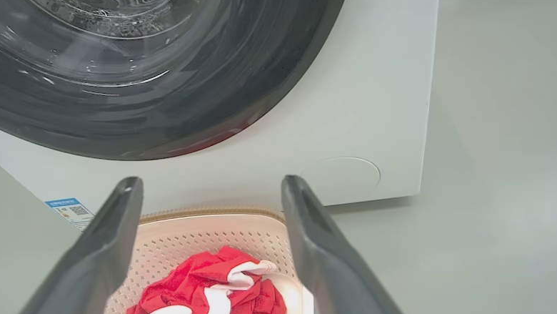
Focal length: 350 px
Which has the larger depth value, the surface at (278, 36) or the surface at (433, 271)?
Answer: The surface at (433, 271)
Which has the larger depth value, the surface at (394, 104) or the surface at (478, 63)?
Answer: The surface at (478, 63)
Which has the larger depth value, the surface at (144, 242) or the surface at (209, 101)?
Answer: The surface at (144, 242)
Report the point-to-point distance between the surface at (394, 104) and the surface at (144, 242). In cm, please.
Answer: 38.1 cm
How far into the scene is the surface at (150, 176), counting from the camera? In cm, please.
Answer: 50.1 cm
